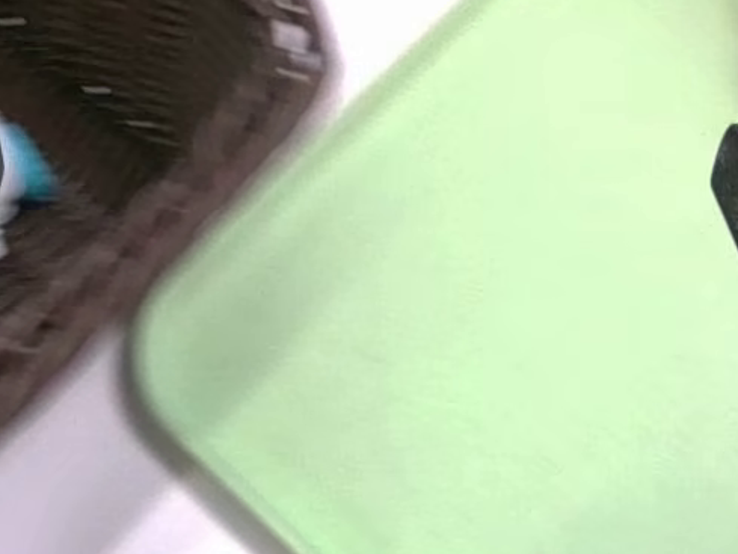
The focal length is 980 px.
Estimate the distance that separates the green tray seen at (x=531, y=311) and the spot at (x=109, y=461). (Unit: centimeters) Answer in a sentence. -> The vector from the green tray seen at (x=531, y=311) to the spot at (x=109, y=461) has a length of 13.3 centimeters.
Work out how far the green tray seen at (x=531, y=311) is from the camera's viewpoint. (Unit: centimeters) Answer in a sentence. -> The z-distance from the camera to the green tray seen at (x=531, y=311) is 30.2 centimeters.
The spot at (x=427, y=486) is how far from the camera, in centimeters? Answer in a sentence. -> In this image, the depth of the spot at (x=427, y=486) is roughly 28.1 centimeters.
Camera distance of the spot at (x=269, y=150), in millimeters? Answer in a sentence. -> Measured from the camera, the spot at (x=269, y=150) is 217 millimeters away.
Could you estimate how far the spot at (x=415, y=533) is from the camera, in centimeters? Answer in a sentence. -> From the viewpoint of this photo, the spot at (x=415, y=533) is 27.6 centimeters away.
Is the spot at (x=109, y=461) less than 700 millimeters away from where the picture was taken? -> Yes.
